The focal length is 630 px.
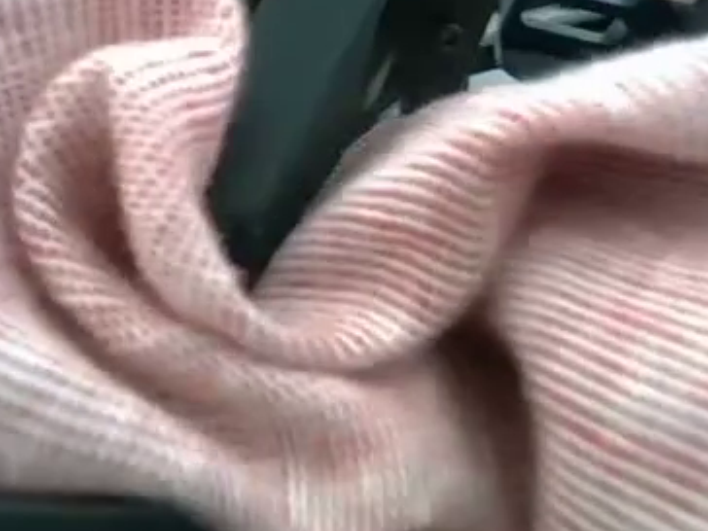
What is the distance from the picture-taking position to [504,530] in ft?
0.217

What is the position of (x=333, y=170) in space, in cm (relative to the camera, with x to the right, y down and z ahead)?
(-0.2, -1.1, 7.4)

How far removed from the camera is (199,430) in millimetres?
65

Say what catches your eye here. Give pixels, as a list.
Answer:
- pink knit (557, 333)

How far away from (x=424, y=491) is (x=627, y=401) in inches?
0.84

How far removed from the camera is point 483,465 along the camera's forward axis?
66 millimetres

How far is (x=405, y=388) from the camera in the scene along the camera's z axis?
0.219 feet

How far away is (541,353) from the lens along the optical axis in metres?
0.063

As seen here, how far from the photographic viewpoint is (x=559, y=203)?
0.067 meters

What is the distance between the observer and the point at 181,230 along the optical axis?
0.063 m

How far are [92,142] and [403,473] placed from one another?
4.6cm

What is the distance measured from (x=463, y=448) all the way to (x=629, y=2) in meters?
0.115

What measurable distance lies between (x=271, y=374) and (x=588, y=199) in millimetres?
37

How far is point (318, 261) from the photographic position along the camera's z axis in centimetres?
6.7

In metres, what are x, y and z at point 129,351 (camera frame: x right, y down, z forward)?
(-0.022, 0.008, 0.062)
